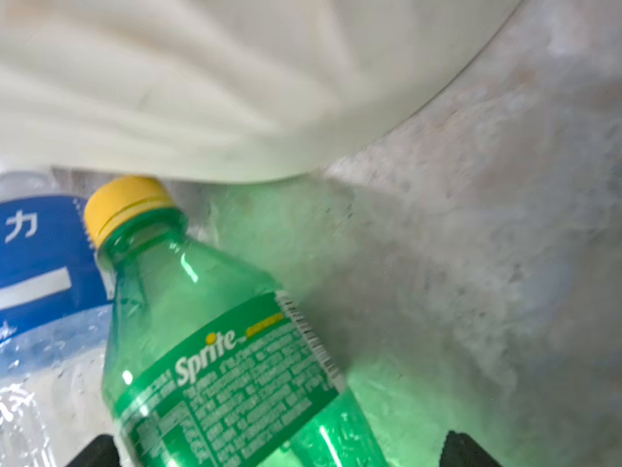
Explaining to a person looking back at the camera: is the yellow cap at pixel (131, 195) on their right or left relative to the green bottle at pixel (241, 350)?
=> right
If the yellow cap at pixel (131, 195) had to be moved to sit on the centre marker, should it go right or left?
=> right
